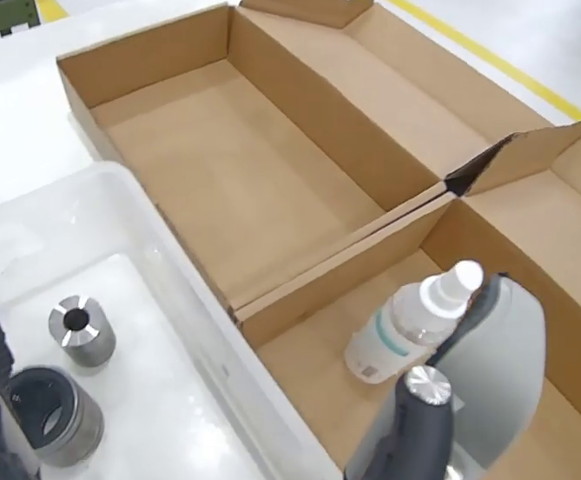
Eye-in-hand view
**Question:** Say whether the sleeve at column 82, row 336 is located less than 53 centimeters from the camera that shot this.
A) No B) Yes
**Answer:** B)

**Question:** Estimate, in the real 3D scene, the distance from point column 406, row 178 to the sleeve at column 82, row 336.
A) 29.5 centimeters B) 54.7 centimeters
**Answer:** A)

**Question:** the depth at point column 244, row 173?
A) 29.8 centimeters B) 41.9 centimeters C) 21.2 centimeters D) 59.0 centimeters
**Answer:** B)

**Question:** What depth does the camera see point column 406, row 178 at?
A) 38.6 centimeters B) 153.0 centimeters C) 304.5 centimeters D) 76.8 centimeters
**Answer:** A)

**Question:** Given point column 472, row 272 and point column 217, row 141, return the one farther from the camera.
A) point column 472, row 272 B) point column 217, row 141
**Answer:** B)

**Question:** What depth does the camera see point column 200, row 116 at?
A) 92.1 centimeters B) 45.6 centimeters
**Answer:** B)

